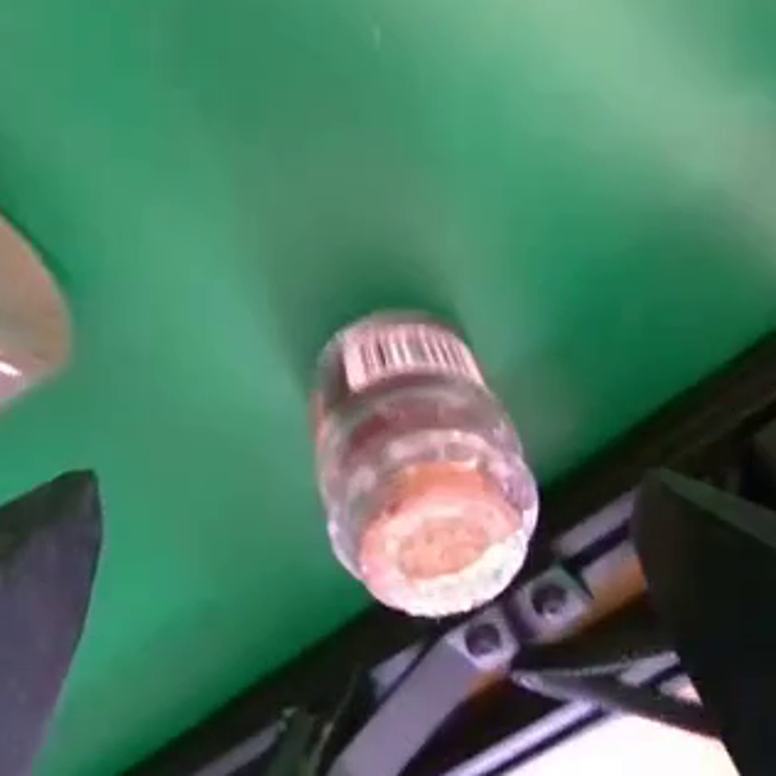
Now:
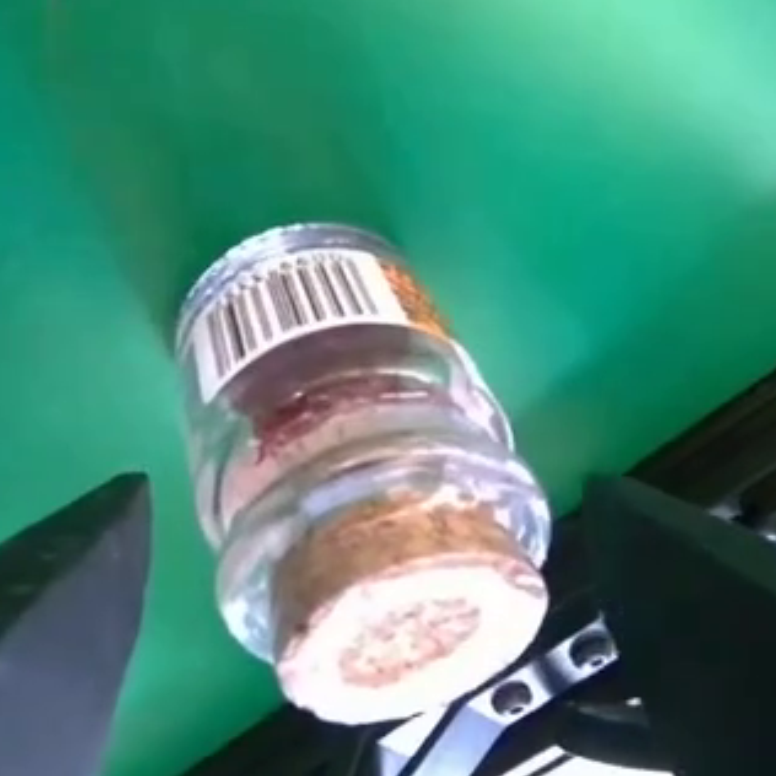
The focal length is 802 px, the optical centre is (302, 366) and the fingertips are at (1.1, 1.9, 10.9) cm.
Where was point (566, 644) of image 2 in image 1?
[527, 589]
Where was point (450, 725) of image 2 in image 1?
[425, 659]
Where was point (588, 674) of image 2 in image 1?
[547, 622]
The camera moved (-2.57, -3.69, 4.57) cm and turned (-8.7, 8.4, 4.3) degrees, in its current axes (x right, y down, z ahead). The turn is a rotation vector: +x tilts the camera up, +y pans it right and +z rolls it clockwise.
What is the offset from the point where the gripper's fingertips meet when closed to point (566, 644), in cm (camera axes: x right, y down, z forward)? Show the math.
In image 1: (527, 589)
Lens distortion: small
Corrected for the turn = (527, 589) rotated by (8.7, -8.4, -4.3) degrees = (410, 445)
Shift in y = 445 - 644 = -199 px
Pixels from centre = 445 - 366 = 79 px
Depth = (focal length * move down - pixels from centre * move ahead) / shift = (802 * (-3.69) - 79 * 4.57) / (-199) = (-2959.38 - 361.03) / (-199) = -3320.41 / (-199) = 16.7 cm
Right of the camera = (x - centre x) * depth / focal length = (566 - 302) * 16.7 / 802 = 5.5 cm
Down from the camera = (y - centre y) * depth / focal length = (644 - 366) * 16.7 / 802 = 5.8 cm
From the fingertips = (right, down, depth) - fingertips = (5.5, 5.8, 16.7) - (1.1, 1.9, 10.9) = (4.4, 3.9, 5.8) cm
Is that point where the fingertips would close? no
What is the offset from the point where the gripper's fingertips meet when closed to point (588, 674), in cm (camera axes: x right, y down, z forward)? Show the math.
In image 1: (547, 622)
Lens distortion: small
Corrected for the turn = (547, 622) rotated by (8.7, -8.4, -4.3) degrees = (430, 473)
Shift in y = 473 - 674 = -201 px
Pixels from centre = 473 - 366 = 107 px
Depth = (focal length * move down - pixels from centre * move ahead) / shift = (802 * (-3.69) - 107 * 4.57) / (-201) = (-2959.38 - 488.99) / (-201) = -3448.37 / (-201) = 17.2 cm
Right of the camera = (x - centre x) * depth / focal length = (588 - 302) * 17.2 / 802 = 6.1 cm
Down from the camera = (y - centre y) * depth / focal length = (674 - 366) * 17.2 / 802 = 6.6 cm
From the fingertips = (right, down, depth) - fingertips = (6.1, 6.6, 17.2) - (1.1, 1.9, 10.9) = (5.0, 4.7, 6.3) cm
Is that point where the fingertips would close? no
